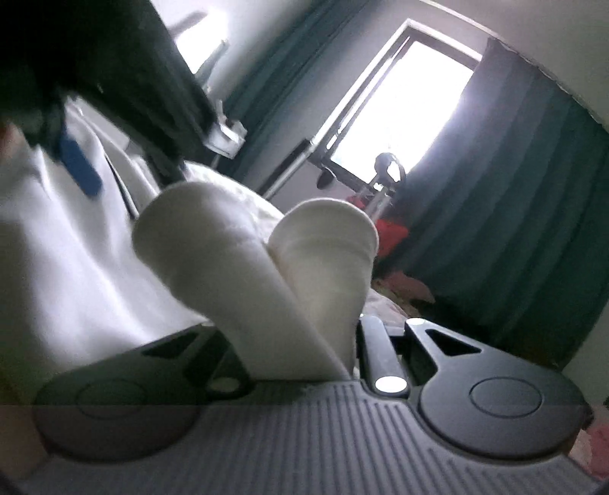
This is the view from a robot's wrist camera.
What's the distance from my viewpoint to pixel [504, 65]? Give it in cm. 125.3
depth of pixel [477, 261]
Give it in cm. 134.7
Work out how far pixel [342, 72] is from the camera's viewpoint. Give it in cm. 176.9
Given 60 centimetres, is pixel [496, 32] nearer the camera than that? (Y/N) N
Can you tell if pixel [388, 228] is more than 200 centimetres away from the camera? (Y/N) N
